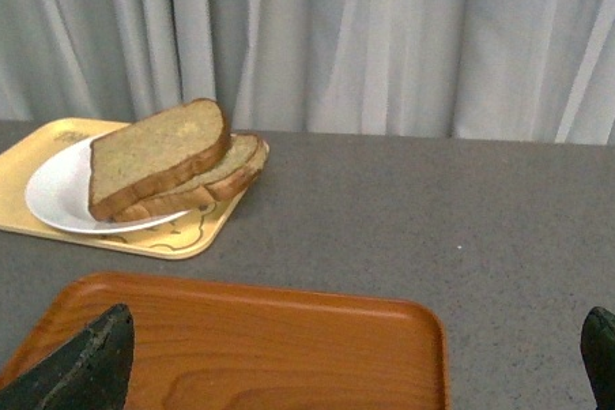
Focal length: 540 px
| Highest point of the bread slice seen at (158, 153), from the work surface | 0.101 metres |
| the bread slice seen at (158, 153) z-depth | 0.505 metres |
